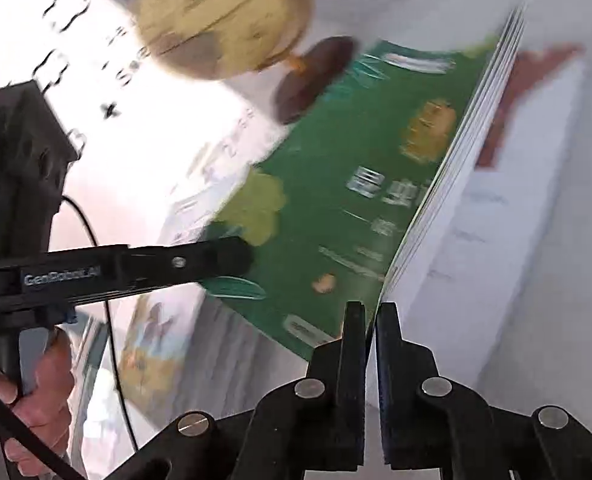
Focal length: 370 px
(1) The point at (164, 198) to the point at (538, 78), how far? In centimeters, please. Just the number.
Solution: 162.5
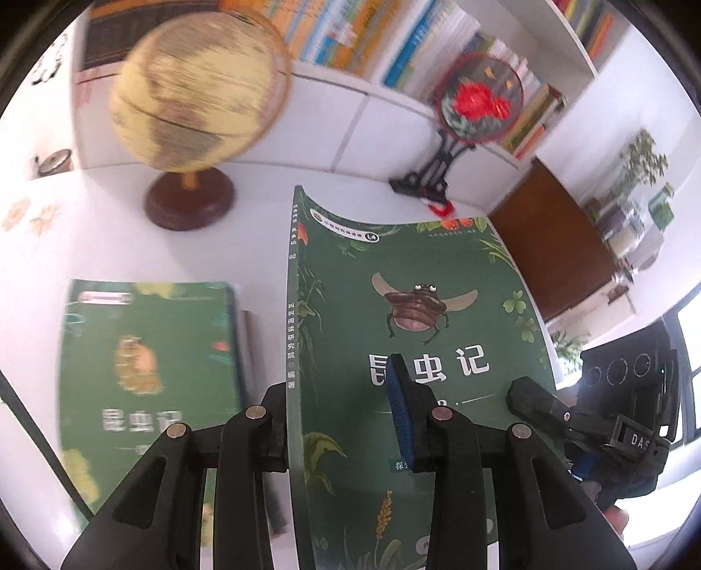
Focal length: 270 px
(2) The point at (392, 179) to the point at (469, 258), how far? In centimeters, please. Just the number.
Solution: 41.0
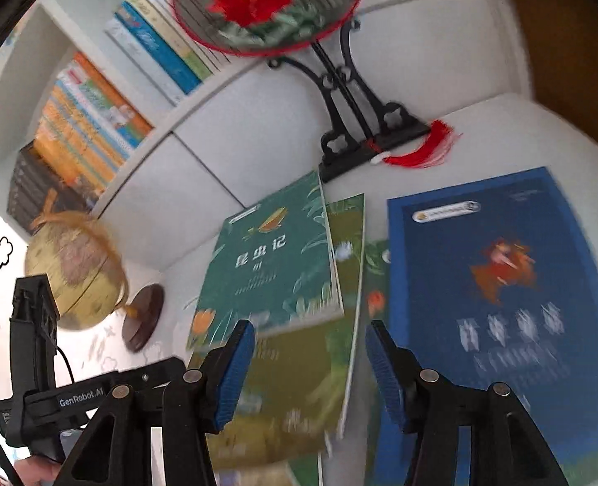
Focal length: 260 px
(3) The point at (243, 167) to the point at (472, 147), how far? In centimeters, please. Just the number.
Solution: 28.8
